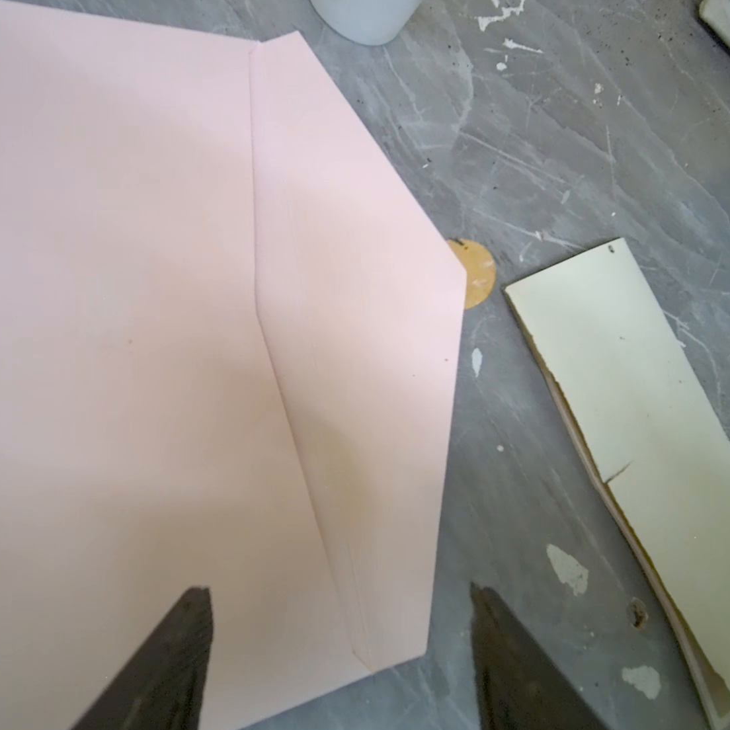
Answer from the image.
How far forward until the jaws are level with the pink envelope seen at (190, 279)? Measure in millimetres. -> 80 mm forward.
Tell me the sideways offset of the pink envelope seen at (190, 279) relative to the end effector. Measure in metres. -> About 0.047 m left.
